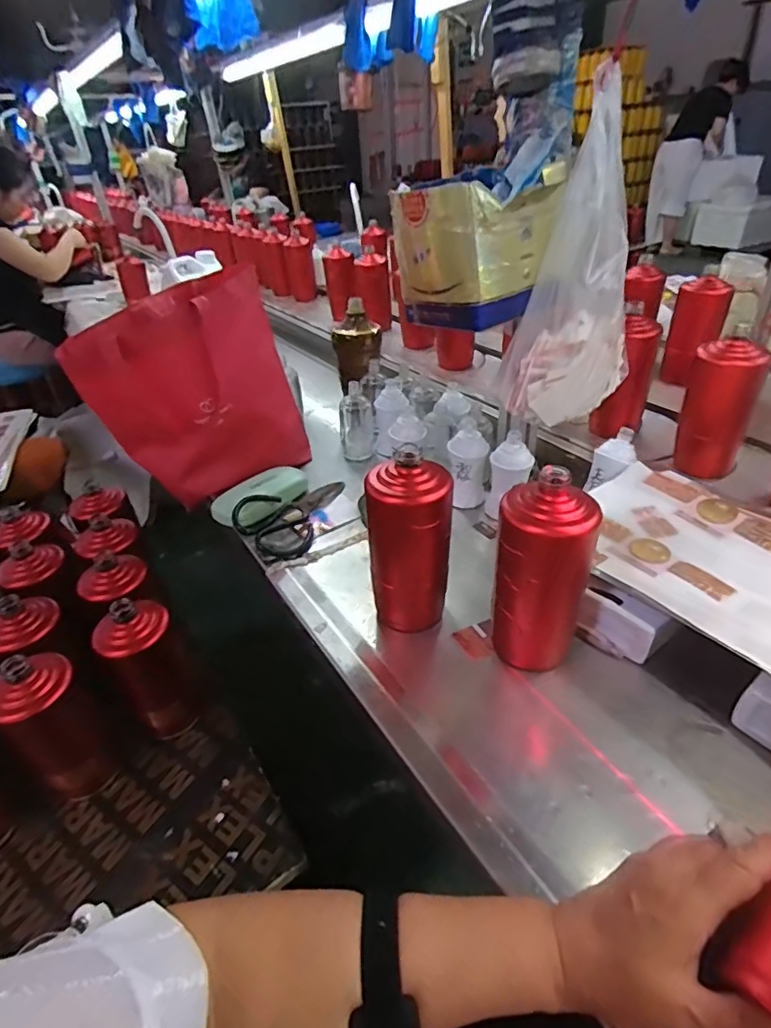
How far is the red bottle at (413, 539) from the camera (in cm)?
55.0
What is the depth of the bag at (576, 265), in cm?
59.0
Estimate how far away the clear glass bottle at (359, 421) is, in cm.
87.8
